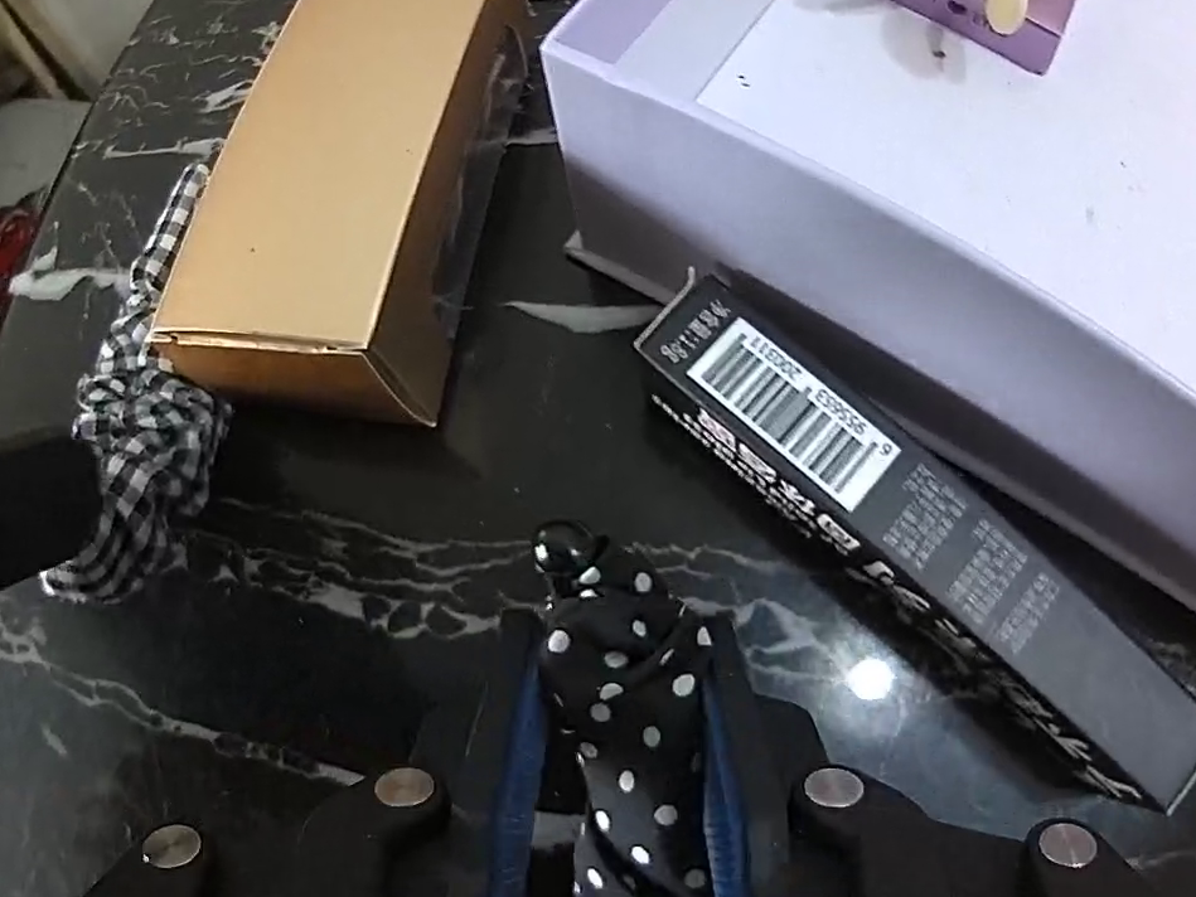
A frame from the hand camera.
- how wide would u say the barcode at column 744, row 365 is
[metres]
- approximately 0.012 m
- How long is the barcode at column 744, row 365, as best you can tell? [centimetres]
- approximately 3.2 cm
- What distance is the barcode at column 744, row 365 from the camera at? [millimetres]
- approximately 115 mm
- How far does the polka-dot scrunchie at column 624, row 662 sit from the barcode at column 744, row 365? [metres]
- approximately 0.047 m
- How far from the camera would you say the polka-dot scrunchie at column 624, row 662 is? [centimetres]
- approximately 10.5 cm
